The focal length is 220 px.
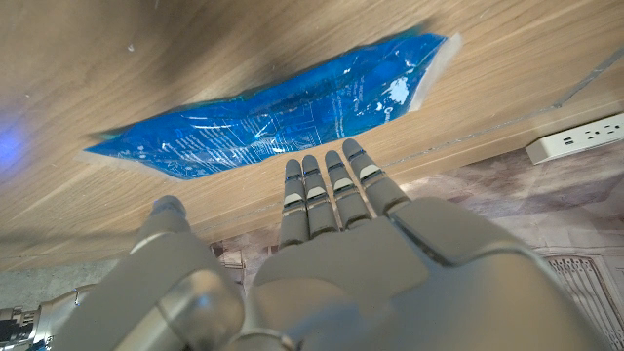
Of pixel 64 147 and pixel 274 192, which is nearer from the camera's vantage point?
pixel 64 147

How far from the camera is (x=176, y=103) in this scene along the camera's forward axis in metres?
0.164

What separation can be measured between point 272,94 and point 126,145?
12.5 cm

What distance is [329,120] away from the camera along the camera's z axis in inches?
8.01

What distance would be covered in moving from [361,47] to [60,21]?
16.1 cm

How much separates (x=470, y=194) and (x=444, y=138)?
333 mm

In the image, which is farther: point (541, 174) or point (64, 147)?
point (541, 174)

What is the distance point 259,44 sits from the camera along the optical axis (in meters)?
0.133

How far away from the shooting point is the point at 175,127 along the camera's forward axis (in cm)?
17.0

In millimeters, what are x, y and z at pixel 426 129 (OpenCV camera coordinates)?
(170, -67, 311)

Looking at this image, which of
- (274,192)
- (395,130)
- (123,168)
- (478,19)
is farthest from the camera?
(274,192)

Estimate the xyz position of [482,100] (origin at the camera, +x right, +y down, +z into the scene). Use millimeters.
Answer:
(214, -90, 267)

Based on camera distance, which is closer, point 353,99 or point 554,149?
point 353,99

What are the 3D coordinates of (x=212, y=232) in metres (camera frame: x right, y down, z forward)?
(-0.316, 0.159, 0.725)

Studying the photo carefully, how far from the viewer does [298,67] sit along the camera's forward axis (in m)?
0.157

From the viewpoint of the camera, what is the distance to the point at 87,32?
0.108m

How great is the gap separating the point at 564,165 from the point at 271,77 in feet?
2.383

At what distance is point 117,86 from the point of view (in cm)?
13.9

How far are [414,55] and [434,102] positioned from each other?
0.117 meters

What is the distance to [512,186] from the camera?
0.554 meters

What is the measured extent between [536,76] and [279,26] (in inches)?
11.54

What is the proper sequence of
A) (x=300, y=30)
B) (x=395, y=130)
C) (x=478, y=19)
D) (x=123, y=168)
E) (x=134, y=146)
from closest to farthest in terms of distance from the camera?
(x=300, y=30) → (x=478, y=19) → (x=134, y=146) → (x=123, y=168) → (x=395, y=130)

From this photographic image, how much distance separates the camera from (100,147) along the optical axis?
0.575 ft
